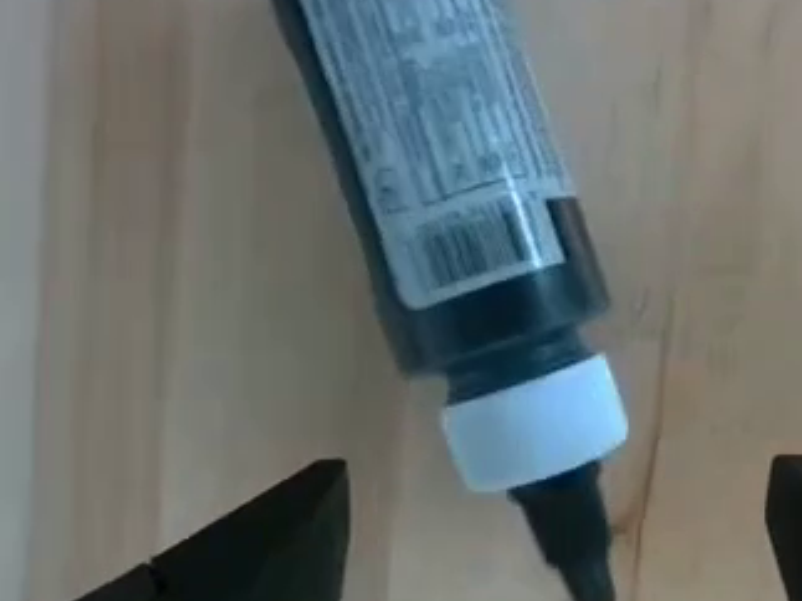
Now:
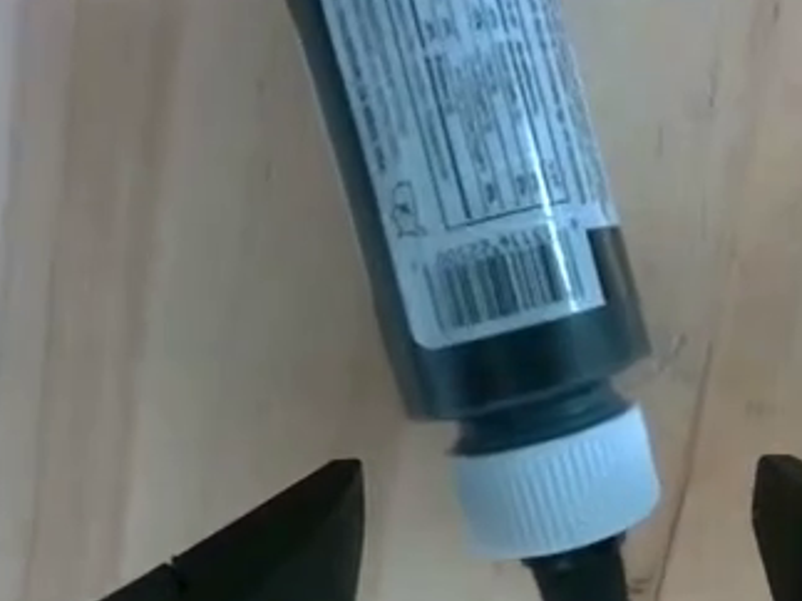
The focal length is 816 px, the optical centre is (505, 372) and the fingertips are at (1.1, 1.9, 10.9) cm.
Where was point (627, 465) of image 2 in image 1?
[595, 400]
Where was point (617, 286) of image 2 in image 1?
[575, 246]
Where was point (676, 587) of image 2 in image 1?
[656, 526]
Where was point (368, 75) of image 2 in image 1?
[351, 82]
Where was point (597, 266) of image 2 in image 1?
[556, 230]
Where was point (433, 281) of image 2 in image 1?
[415, 251]
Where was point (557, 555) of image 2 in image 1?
[540, 483]
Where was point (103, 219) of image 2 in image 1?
[128, 226]
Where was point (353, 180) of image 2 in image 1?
[344, 171]
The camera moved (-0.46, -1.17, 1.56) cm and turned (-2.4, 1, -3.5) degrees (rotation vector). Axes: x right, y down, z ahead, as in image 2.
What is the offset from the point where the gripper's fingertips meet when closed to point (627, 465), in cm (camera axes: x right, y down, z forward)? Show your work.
Match in image 1: (595, 400)
Lens distortion: small
Corrected for the turn = (595, 400) rotated by (2.4, -1, 3.5) degrees = (580, 371)
Parallax in y = 371 − 465 = -94 px
Pixels from centre = 371 − 372 = -1 px
Depth = (focal length × move down − pixels from centre × move ahead) / parallax = (816 × (-1.17) − (-1) × 1.56) / (-94) = (-954.72 − (-1.56)) / (-94) = -953.16 / (-94) = 10.1 cm
Right of the camera = (x − centre x) × depth / focal length = (627 − 505) × 10.1 / 816 = 1.5 cm
Down from the camera = (y − centre y) × depth / focal length = (465 − 372) × 10.1 / 816 = 1.2 cm
Offset = (right, down, depth) − fingertips = (1.5, 1.2, 10.1) − (1.1, 1.9, 10.9) = (0.4, -0.7, -0.8) cm
Between the fingers? yes
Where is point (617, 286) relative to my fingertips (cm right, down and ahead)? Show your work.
Match in image 1: (575, 246)
Lens distortion: small
Corrected for the turn = (575, 246) rotated by (2.4, -1, 3.5) degrees = (570, 215)
Parallax in y = 215 − 286 = -71 px
Pixels from centre = 215 − 372 = -157 px
Depth = (focal length × move down − pixels from centre × move ahead) / parallax = (816 × (-1.17) − (-157) × 1.56) / (-71) = (-954.72 − (-244.92)) / (-71) = -709.8 / (-71) = 10.0 cm
Right of the camera = (x − centre x) × depth / focal length = (617 − 505) × 10.0 / 816 = 1.4 cm
Down from the camera = (y − centre y) × depth / focal length = (286 − 372) × 10.0 / 816 = -1.1 cm
Offset = (right, down, depth) − fingertips = (1.4, -1.1, 10.0) − (1.1, 1.9, 10.9) = (0.3, -3.0, -0.9) cm
Between the fingers? no
